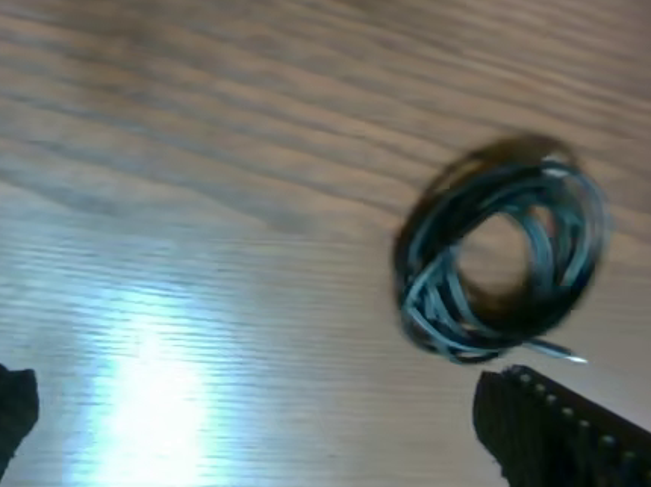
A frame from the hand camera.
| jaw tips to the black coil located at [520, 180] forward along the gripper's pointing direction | 14.4 cm |
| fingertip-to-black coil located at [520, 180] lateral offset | right by 12.2 cm |
